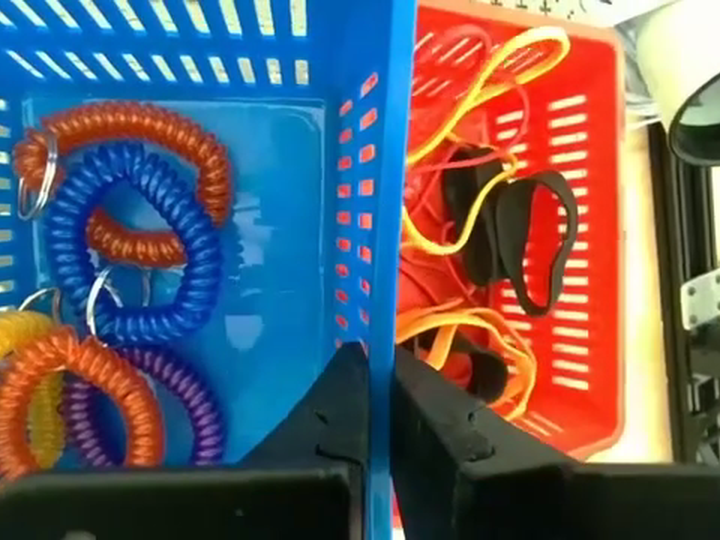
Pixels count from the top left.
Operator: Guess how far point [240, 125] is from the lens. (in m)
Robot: 0.173 m
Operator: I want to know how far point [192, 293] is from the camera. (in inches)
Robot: 6.0 in
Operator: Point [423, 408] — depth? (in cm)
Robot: 7.4 cm
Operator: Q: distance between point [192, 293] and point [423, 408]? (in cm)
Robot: 10.2 cm
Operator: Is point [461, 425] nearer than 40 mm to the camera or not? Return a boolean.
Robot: False
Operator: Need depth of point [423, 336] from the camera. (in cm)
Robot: 20.9 cm
